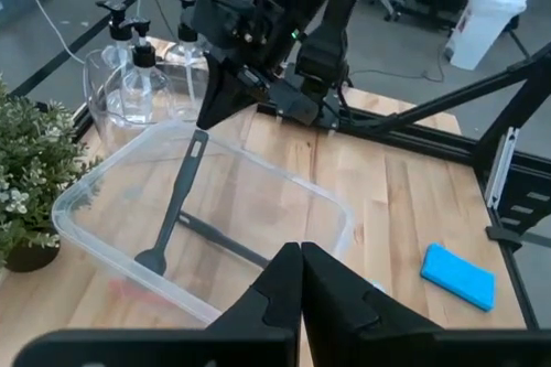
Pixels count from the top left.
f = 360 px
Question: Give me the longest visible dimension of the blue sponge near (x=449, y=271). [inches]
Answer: 4.3 inches.

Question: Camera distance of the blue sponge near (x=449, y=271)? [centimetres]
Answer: 52.5 centimetres.

